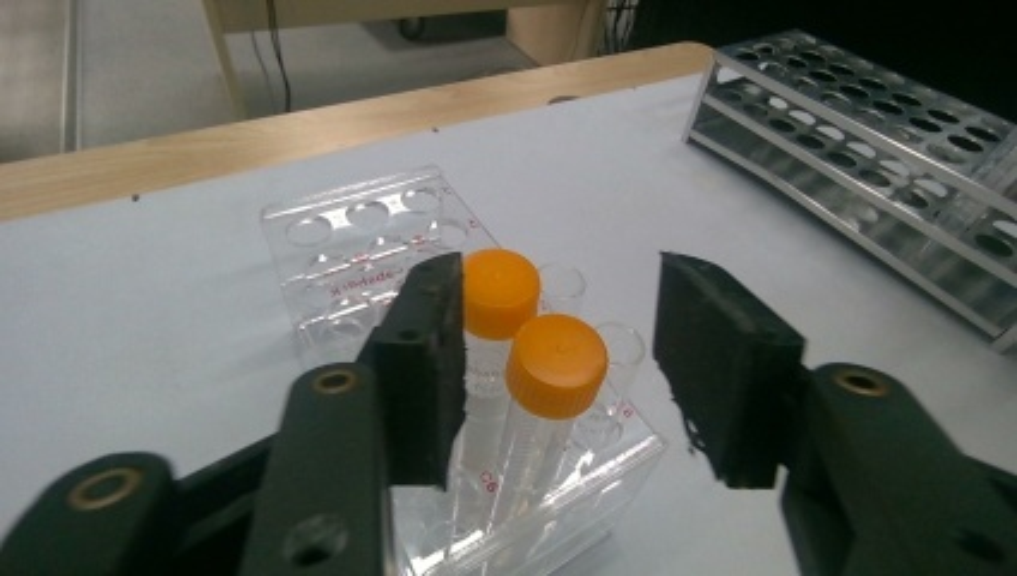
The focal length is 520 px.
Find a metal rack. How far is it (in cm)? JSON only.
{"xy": [831, 102], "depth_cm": 33.1}
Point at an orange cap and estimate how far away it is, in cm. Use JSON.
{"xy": [555, 368], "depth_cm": 10.7}
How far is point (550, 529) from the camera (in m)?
0.154
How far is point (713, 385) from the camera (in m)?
0.084
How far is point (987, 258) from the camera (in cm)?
27.7
